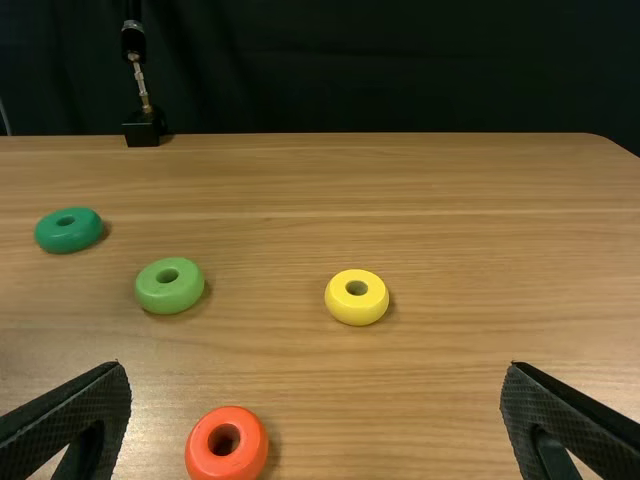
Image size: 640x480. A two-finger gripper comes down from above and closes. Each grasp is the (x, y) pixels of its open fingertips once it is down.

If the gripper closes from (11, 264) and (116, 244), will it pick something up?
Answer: No

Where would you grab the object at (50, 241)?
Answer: [[25, 250], [113, 221]]

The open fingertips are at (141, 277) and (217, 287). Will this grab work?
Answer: Yes

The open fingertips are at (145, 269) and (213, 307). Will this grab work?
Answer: Yes

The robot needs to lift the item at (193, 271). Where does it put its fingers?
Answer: [[124, 306], [216, 278]]

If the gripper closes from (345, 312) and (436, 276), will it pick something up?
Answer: No

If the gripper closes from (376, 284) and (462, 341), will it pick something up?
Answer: No

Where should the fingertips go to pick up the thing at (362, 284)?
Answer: [[312, 299], [400, 309]]

